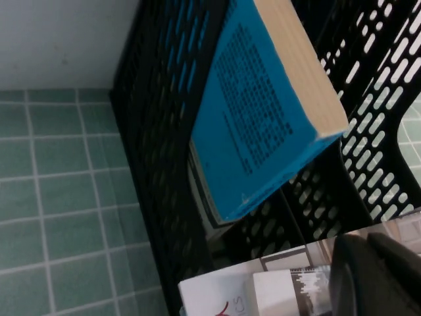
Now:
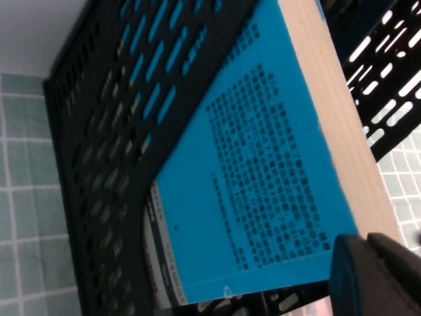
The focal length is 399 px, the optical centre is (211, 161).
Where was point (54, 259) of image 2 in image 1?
[130, 221]
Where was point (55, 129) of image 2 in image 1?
[121, 125]
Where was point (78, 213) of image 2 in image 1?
[144, 183]
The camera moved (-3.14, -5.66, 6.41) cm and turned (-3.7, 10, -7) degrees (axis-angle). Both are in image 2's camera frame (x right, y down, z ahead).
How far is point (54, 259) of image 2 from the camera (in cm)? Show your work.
Match in image 1: (130, 221)
Lens distortion: small
Without the rotation = (130, 221) rotated by (3.7, -10, 7) degrees = (49, 182)
Parallax in y = 182 - 259 = -77 px
Pixels from centre = 182 - 161 = 21 px
Depth = (focal length · move down - pixels from centre · move ahead) / parallax = (399 · (-5.66) - 21 · 6.41) / (-77) = (-2258.34 - 134.61) / (-77) = -2392.95 / (-77) = 31.1 cm
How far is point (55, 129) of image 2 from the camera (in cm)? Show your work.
Match in image 1: (121, 125)
Lens distortion: small
Without the rotation = (121, 125) rotated by (3.7, -10, 7) degrees = (50, 80)
Parallax in y = 80 - 129 = -49 px
Pixels from centre = 80 - 161 = -81 px
Depth = (focal length · move down - pixels from centre · move ahead) / parallax = (399 · (-5.66) - (-81) · 6.41) / (-49) = (-2258.34 - (-519.21)) / (-49) = -1739.13 / (-49) = 35.5 cm
